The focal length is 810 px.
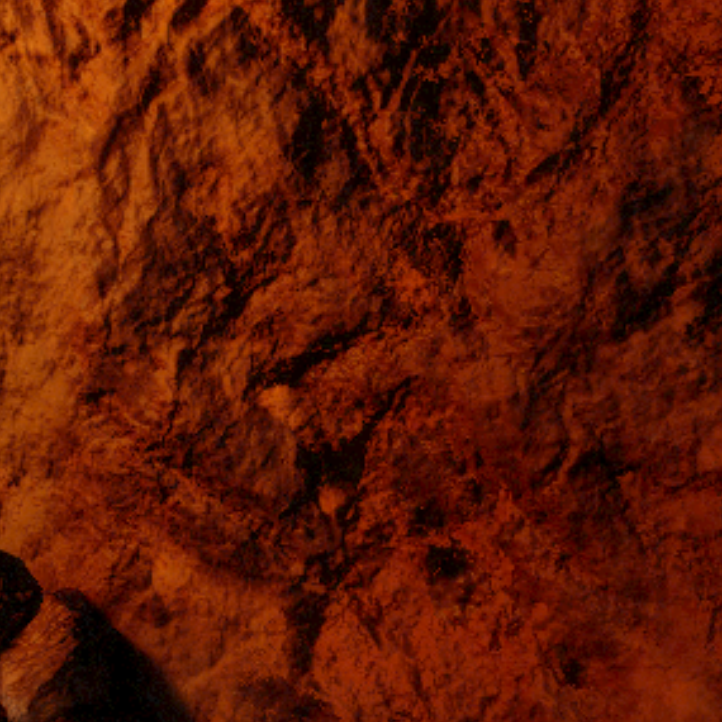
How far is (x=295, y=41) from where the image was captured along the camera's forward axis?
5.01ft

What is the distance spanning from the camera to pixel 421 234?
1492 millimetres

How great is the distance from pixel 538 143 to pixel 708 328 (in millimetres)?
415

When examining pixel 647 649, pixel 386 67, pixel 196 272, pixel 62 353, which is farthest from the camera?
pixel 62 353

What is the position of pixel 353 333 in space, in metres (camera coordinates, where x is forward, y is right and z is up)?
(1.52, -0.02, 0.05)

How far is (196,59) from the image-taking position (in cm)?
158

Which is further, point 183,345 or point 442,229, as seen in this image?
point 183,345

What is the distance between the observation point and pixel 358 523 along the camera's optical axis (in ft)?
4.97

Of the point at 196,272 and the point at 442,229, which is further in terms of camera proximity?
the point at 196,272

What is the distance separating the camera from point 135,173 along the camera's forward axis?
1630mm

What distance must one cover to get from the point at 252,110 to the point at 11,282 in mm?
705

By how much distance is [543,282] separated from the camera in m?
1.45

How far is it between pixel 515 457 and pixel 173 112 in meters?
0.93

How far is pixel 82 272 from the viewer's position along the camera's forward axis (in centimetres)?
168

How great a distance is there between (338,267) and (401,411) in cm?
29

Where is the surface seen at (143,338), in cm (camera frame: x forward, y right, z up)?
(163, -45, 4)

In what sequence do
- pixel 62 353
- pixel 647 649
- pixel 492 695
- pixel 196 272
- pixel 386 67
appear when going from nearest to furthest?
pixel 647 649 → pixel 492 695 → pixel 386 67 → pixel 196 272 → pixel 62 353

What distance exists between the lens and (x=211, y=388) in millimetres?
1596

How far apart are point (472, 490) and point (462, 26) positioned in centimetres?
80

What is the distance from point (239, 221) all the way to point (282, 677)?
891 millimetres

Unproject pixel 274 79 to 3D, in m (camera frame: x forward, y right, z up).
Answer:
(1.54, -0.17, 0.52)

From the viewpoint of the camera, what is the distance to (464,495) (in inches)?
57.3
